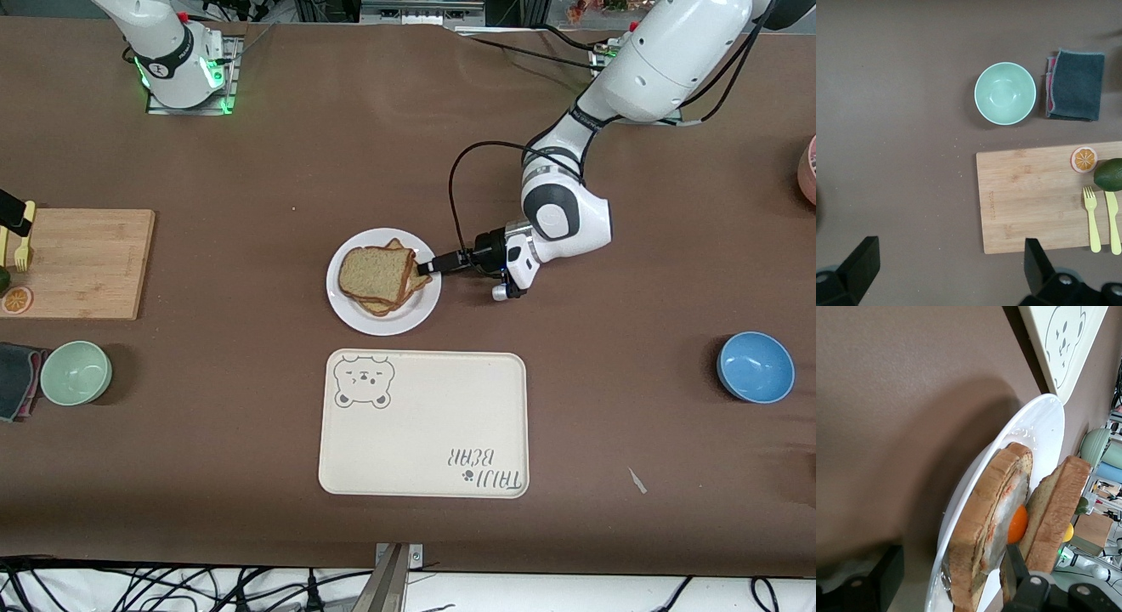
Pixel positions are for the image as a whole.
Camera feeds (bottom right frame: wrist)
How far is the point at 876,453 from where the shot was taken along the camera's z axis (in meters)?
0.111

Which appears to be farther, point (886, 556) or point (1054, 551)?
point (1054, 551)

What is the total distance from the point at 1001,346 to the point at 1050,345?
90 millimetres

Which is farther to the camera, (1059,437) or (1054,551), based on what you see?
(1059,437)

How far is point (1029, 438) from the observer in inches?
9.41

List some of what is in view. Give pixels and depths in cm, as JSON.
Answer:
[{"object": "white-and-orange fried egg", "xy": [1016, 522], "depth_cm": 19.6}]

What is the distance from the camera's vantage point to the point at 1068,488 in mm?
170

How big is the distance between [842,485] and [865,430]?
0.025m

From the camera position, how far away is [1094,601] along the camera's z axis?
0.309 feet

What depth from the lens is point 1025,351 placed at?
0.201 metres

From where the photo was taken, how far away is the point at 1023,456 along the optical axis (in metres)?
0.202

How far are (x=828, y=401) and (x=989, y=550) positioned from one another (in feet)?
0.457

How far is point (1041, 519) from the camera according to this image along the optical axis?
16.9 centimetres

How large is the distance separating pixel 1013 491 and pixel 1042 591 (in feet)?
0.294

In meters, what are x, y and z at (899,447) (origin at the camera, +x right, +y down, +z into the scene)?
(-0.034, -0.006, 0.122)

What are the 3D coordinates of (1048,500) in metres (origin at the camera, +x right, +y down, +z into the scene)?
(0.057, 0.030, 0.175)

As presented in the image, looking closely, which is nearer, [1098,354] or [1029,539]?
[1029,539]

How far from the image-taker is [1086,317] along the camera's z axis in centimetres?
29.7
